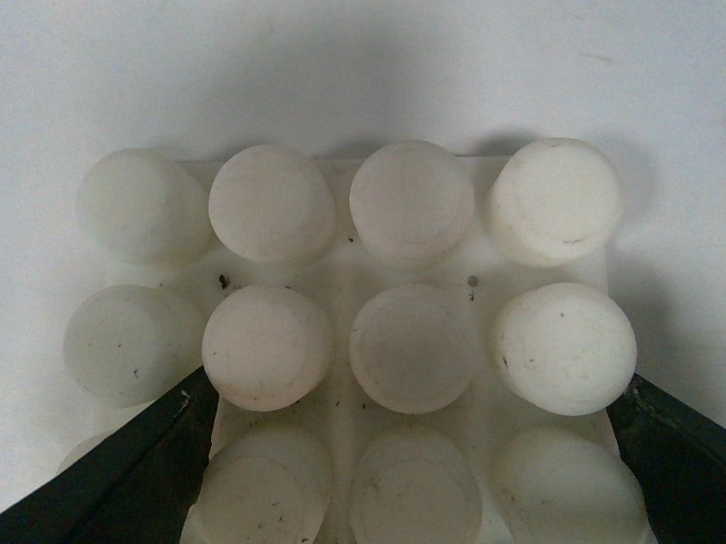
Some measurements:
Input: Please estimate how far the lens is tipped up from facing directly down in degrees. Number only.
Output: 8
